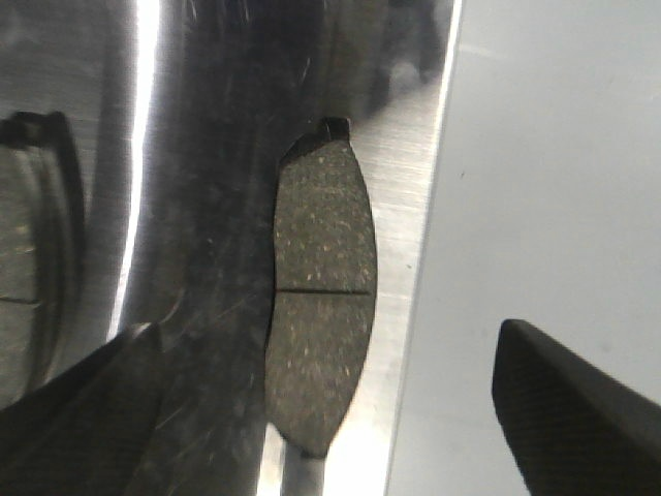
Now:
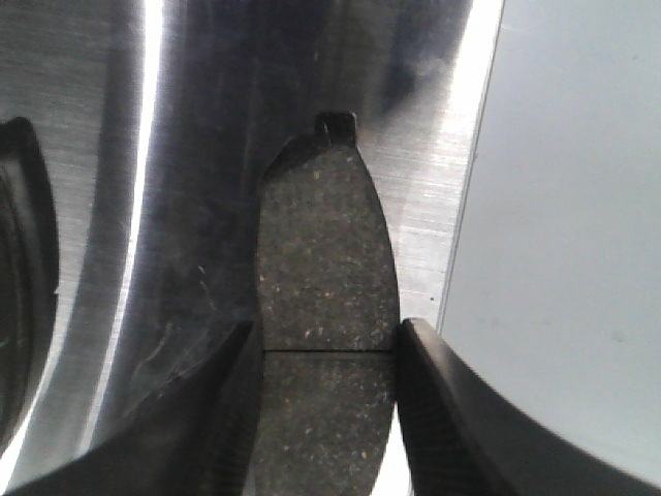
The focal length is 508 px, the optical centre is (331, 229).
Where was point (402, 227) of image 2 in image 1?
[381, 204]
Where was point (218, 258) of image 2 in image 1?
[226, 232]
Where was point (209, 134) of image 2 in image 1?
[218, 126]
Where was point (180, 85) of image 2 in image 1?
[194, 85]
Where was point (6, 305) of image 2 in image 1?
[42, 271]
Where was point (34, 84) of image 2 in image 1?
[68, 84]
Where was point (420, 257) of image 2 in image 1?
[398, 230]
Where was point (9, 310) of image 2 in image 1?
[44, 276]
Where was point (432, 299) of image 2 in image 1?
[408, 266]
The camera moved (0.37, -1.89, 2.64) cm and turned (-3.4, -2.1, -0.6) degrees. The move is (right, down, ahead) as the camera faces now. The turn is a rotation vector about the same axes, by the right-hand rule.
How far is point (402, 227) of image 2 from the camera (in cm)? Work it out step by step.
Match in image 1: (381, 204)
Lens distortion: small
Corrected for the turn = (381, 204) rotated by (3.4, 2.1, 0.6) degrees = (401, 174)
Parallax in y = 174 - 227 = -53 px
Pixels from centre = 174 - 229 = -55 px
Depth = (focal length * move down - pixels from centre * move ahead) / parallax = (508 * (-1.89) - (-55) * 2.64) / (-53) = (-960.12 - (-145.2)) / (-53) = -814.92 / (-53) = 15.4 cm
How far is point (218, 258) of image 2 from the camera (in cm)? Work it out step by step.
Match in image 1: (226, 232)
Lens distortion: small
Corrected for the turn = (226, 232) rotated by (3.4, 2.1, 0.6) degrees = (245, 201)
Parallax in y = 201 - 258 = -57 px
Pixels from centre = 201 - 229 = -28 px
Depth = (focal length * move down - pixels from centre * move ahead) / parallax = (508 * (-1.89) - (-28) * 2.64) / (-57) = (-960.12 - (-73.92)) / (-57) = -886.2 / (-57) = 15.5 cm
